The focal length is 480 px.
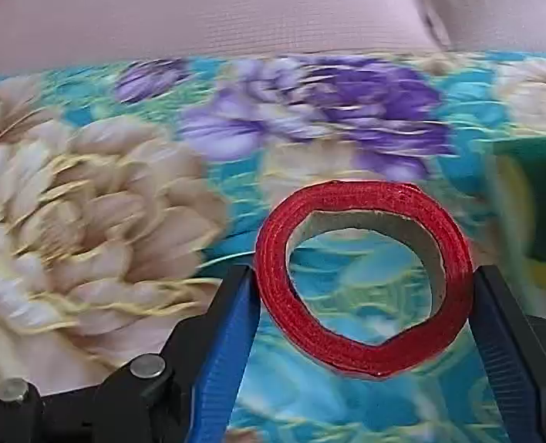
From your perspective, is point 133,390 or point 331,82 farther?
point 331,82

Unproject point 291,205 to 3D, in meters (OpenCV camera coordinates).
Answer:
(0.005, -0.004, 0.127)

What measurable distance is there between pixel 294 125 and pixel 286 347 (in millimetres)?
173

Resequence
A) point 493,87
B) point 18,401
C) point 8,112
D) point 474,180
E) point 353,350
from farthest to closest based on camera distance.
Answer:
1. point 8,112
2. point 493,87
3. point 474,180
4. point 353,350
5. point 18,401

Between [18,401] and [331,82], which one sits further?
[331,82]

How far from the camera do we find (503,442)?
0.628 feet

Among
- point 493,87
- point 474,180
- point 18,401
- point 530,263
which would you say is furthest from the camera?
point 493,87

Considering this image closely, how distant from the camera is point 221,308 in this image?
0.318ft

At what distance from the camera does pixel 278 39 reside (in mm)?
443

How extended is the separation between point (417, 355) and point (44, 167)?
334mm

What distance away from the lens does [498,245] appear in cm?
25.9

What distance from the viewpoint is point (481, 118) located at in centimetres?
32.5

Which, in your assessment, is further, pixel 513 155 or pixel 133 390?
pixel 513 155

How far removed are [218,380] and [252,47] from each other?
40.9 cm

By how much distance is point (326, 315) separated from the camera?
0.822ft

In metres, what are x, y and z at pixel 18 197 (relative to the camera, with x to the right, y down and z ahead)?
(-0.199, -0.012, 0.332)

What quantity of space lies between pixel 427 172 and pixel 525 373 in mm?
247

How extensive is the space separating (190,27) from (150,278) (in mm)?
308

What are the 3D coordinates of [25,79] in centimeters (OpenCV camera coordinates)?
(-27.5, -14.0, 44.9)

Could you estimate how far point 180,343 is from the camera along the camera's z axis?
0.09m

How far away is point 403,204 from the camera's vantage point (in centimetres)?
12.6

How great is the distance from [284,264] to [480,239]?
0.619ft

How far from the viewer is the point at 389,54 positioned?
1.318 ft
